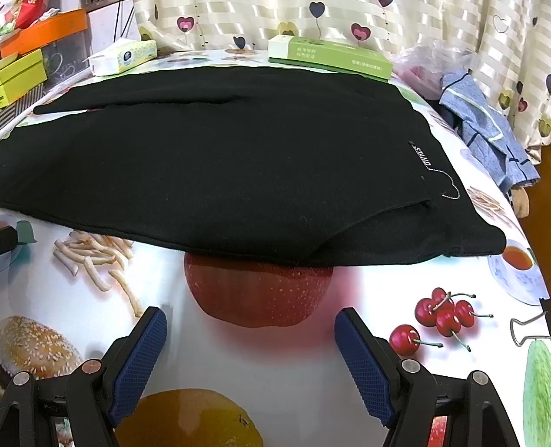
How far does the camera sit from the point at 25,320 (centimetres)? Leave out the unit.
9.6
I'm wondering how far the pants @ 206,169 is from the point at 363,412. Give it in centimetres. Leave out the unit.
17.5
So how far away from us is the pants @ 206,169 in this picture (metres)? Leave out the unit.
0.183
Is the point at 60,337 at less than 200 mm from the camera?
Yep
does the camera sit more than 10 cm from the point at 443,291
Yep
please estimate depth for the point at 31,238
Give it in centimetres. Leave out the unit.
13.7
